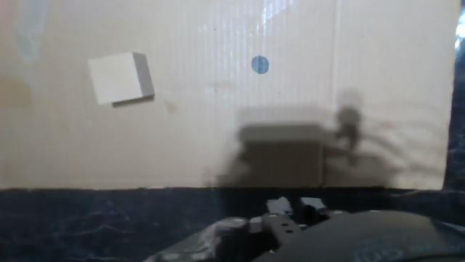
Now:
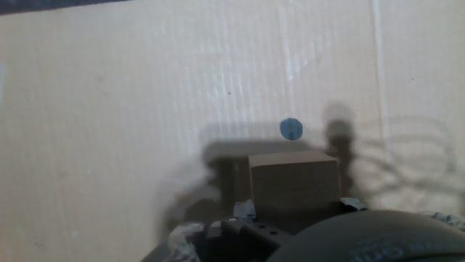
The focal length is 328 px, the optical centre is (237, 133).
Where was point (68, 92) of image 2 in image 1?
[93, 13]
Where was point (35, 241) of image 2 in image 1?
[60, 124]
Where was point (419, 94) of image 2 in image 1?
[366, 49]
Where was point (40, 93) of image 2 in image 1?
[73, 12]
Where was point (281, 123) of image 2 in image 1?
[253, 59]
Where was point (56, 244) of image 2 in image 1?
[75, 128]
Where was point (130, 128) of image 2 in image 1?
[136, 47]
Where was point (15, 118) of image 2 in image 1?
[53, 29]
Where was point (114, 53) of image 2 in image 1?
out of view
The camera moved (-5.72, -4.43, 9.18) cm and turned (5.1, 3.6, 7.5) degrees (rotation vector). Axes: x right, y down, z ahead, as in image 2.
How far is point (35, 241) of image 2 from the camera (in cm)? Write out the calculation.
In image 1: (60, 124)
Lens distortion: small
With the camera's turn undone = (60, 124) rotated by (-5.1, -3.6, -7.5) degrees = (34, 179)
Shift in y = 179 - 241 = -62 px
Pixels from centre = 179 - 133 = 46 px
Depth = (focal length * move down - pixels from centre * move ahead) / shift = (328 * (-4.43) - 46 * 9.18) / (-62) = (-1453.04 - 422.28) / (-62) = -1875.32 / (-62) = 30.2 cm
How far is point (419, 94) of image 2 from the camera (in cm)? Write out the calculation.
In image 1: (366, 49)
Lens distortion: small
With the camera's turn undone = (366, 49) rotated by (-5.1, -3.6, -7.5) degrees = (331, 67)
Shift in x = 331 - 419 = -88 px
Pixels from centre = 331 - 237 = 94 px
Depth = (focal length * move right - pixels from centre * move ahead) / shift = (328 * (-5.72) - 94 * 9.18) / (-88) = (-1876.16 - 862.92) / (-88) = -2739.08 / (-88) = 31.1 cm
